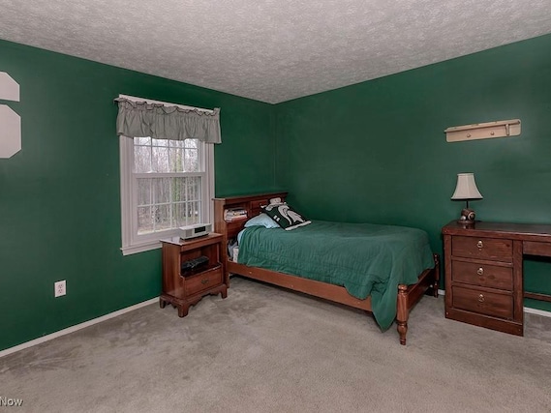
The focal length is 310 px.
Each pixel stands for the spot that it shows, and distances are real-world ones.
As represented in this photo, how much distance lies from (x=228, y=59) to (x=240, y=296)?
2.41 metres

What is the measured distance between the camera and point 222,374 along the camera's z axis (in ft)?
6.66

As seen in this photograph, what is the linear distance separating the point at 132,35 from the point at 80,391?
2.48 m

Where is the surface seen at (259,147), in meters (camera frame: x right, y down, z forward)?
(-0.24, -0.86, 4.50)

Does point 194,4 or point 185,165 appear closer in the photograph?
point 194,4

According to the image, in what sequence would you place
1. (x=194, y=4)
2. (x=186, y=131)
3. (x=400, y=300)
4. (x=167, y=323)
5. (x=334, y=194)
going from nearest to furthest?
(x=194, y=4) → (x=400, y=300) → (x=167, y=323) → (x=186, y=131) → (x=334, y=194)

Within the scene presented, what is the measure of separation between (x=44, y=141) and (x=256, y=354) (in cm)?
240

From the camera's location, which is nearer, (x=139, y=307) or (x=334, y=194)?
(x=139, y=307)

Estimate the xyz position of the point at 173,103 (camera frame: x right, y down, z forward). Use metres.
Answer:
(-1.12, -1.14, 3.42)

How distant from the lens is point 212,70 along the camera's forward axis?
123 inches

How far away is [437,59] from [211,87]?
8.12 ft

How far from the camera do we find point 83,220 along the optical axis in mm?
2795

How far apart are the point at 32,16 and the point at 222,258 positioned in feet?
8.39

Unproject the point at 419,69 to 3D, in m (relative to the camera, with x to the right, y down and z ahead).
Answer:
(1.55, -1.47, 3.29)

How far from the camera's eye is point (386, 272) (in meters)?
2.43

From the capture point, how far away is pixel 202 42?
8.19 feet

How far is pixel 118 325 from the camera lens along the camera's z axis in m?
2.77

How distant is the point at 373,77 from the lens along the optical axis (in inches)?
141

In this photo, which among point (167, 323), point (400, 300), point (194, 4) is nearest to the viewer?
point (194, 4)

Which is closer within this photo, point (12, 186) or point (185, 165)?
point (12, 186)

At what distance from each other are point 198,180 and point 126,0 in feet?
6.78

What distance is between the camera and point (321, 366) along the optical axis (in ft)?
6.92

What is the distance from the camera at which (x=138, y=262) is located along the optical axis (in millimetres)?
3182
